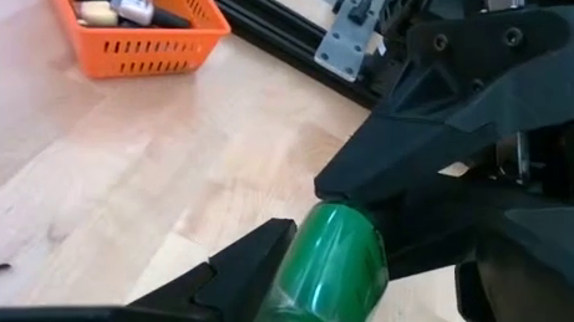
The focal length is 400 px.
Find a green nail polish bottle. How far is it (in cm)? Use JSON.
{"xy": [319, 281], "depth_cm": 7.3}
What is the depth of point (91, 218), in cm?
24.1
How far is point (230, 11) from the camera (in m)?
0.415
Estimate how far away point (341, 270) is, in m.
0.077
